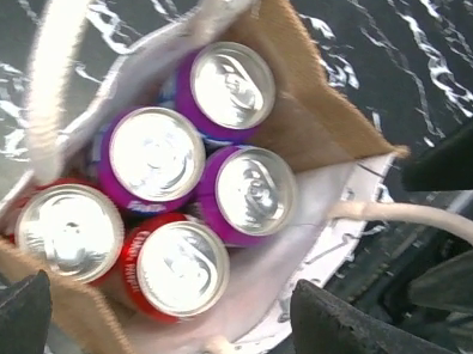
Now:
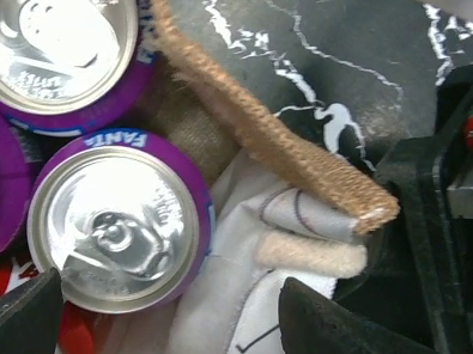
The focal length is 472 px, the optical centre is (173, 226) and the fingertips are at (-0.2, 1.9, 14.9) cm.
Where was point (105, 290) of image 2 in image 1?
[249, 221]
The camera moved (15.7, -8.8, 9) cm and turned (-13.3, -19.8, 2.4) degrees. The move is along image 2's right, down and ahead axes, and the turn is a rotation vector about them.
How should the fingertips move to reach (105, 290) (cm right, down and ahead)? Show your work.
Same point in image 1: (249, 221)
Lens distortion: small
Without the rotation = (249, 221) rotated by (13.3, 19.8, -2.4) degrees = (438, 92)
Parallax in x = 438 - 105 = 333 px
Pixels from centre = 438 - 173 = 265 px
Depth = (focal length * move right - pixels from centre * move ahead) / parallax = (472 * 15.7 - 265 * 9) / 333 = (7410.4 - 2385) / 333 = 5025.4 / 333 = 15.1 cm
Right of the camera = (x - centre x) * depth / focal length = (105 - 173) * 15.1 / 472 = -2.2 cm
Down from the camera = (y - centre y) * depth / focal length = (290 - 226) * 15.1 / 472 = 2.0 cm
From the fingertips = (right, down, depth) - fingertips = (-2.2, 2.0, 15.1) - (-0.2, 1.9, 14.9) = (-2.0, 0.1, 0.2) cm
Between the fingers? yes
